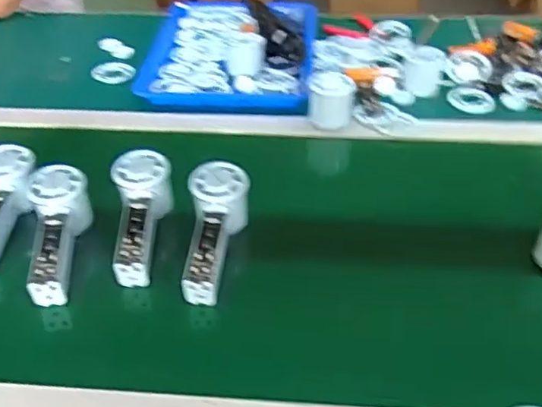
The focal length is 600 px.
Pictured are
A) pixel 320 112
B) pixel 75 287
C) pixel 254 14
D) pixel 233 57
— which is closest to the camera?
pixel 75 287

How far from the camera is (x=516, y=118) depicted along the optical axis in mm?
823

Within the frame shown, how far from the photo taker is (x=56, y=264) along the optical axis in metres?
0.572

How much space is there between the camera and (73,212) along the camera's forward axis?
0.620 m

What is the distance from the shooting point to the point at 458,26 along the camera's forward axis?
103.6 centimetres

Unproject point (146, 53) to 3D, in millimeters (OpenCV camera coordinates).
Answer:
(-201, -242, 973)

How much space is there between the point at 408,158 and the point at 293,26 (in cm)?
35.1

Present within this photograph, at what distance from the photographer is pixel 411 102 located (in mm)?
850

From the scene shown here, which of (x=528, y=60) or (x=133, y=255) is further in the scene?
(x=528, y=60)

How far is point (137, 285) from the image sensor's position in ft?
1.906

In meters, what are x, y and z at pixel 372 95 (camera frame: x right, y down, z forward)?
(0.141, -0.150, 0.843)

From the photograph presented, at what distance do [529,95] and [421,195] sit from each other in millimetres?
199

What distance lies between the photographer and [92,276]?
0.675 m

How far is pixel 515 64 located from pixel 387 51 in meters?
0.191

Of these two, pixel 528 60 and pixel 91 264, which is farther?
pixel 528 60

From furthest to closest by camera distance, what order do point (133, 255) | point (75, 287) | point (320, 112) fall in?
1. point (320, 112)
2. point (75, 287)
3. point (133, 255)

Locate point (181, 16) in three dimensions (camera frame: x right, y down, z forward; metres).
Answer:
(-0.154, -0.323, 1.044)

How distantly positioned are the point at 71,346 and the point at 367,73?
0.538 meters

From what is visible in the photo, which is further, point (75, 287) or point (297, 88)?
point (297, 88)

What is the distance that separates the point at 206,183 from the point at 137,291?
127mm

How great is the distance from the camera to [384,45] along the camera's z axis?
94.1 cm

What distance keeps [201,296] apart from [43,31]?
68.8cm

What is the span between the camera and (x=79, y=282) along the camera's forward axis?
2.159ft
